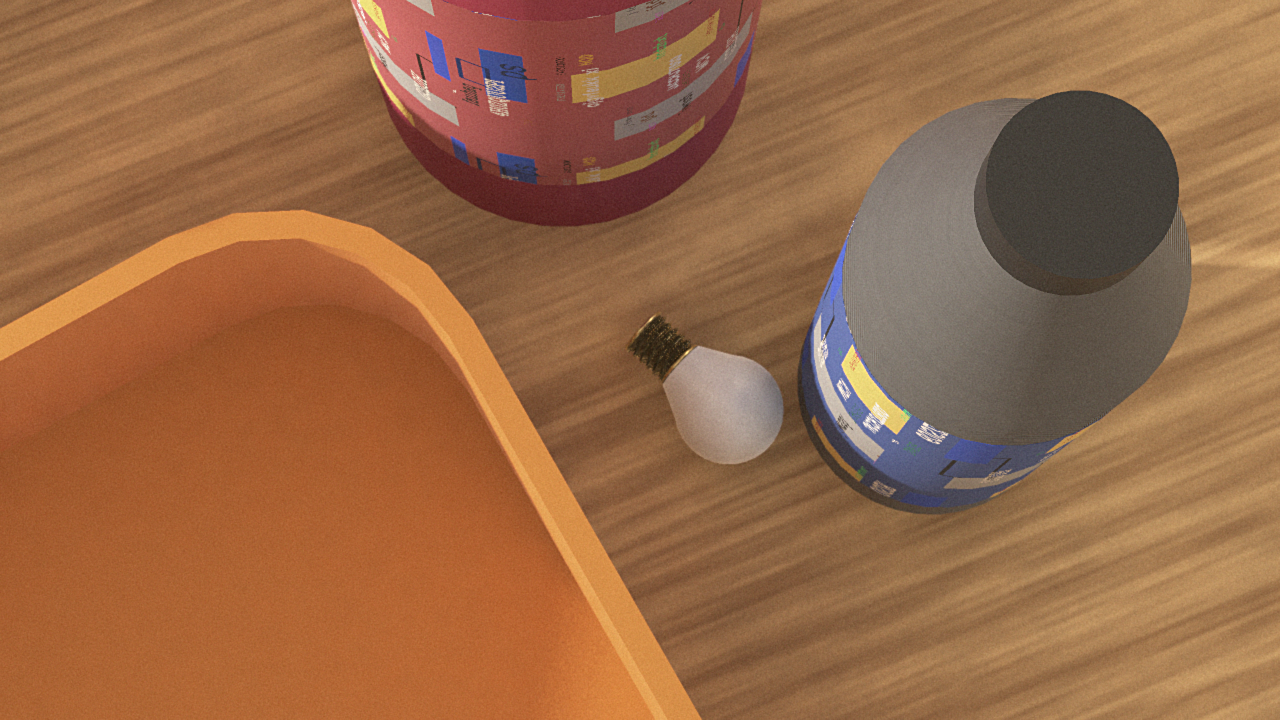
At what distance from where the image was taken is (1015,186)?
38.4 centimetres

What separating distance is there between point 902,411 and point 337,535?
0.16 m

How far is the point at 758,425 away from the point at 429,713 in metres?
0.10

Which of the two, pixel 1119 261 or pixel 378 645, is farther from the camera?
pixel 378 645

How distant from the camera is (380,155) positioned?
578 millimetres

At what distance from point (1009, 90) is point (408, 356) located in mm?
153

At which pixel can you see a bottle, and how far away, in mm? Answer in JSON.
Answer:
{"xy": [995, 298], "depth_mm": 408}

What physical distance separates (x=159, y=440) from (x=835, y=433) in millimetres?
154

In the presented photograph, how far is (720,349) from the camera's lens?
571 mm

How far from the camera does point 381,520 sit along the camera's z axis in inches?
22.07

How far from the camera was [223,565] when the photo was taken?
0.56 metres

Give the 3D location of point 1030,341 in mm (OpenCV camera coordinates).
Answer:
(65, -3, 414)

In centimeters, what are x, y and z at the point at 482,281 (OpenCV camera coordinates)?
(-3.6, -1.8, 57.4)

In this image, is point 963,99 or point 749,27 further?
point 963,99

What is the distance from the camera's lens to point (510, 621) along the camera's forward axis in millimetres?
557

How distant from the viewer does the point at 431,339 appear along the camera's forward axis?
55.4 centimetres

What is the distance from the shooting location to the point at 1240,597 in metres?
0.56

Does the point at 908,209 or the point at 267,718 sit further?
the point at 267,718
